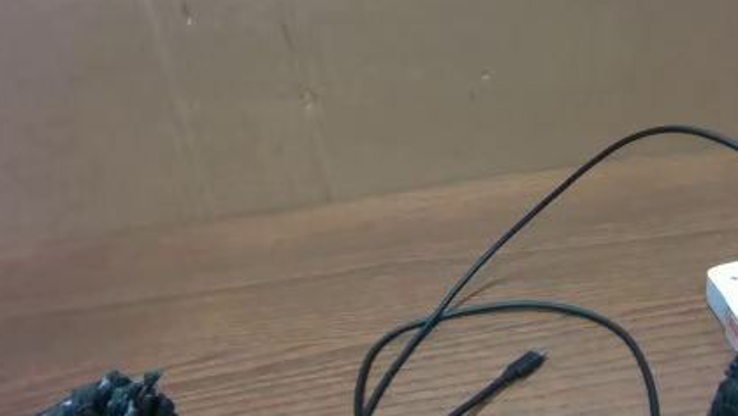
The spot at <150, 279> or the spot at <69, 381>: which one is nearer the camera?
spot at <69, 381>
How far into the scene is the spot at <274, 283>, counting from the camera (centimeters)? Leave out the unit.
52.5
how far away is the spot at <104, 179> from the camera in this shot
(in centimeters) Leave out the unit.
70.8
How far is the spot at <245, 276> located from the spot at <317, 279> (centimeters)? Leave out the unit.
8.0
